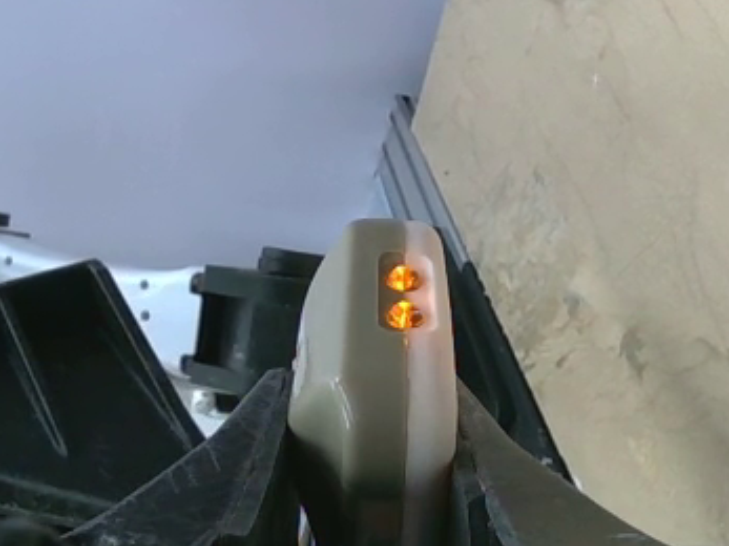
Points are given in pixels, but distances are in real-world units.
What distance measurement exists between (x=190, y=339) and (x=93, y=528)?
389mm

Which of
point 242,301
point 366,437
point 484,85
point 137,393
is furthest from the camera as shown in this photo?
point 484,85

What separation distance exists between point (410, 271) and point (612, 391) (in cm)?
24.1

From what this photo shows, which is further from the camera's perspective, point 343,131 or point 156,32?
point 343,131

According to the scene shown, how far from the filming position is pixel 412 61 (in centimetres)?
70.1

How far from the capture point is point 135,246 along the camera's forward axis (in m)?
0.777

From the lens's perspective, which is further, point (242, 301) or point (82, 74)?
point (82, 74)

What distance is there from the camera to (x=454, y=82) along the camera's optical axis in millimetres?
597

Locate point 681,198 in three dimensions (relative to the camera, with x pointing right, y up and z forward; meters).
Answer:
(0.118, 0.028, 0.305)

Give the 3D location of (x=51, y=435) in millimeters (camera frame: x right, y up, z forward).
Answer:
(-64, -33, 169)

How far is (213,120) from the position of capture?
70.9 cm

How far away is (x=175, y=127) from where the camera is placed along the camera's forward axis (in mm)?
709

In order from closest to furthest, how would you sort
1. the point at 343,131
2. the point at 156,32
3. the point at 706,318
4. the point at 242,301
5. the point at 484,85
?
the point at 706,318, the point at 242,301, the point at 484,85, the point at 156,32, the point at 343,131

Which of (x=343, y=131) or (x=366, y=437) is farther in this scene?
(x=343, y=131)

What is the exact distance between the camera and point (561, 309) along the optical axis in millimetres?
389

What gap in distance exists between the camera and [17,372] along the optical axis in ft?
0.604

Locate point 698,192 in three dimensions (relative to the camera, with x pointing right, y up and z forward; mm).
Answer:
(121, 29, 297)

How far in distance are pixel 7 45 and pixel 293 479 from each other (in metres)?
0.635

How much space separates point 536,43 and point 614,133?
11.9 centimetres

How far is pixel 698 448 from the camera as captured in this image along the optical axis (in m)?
0.277

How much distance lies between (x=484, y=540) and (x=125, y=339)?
5.08 inches

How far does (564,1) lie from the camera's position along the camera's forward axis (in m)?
0.432

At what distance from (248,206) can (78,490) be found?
0.620m
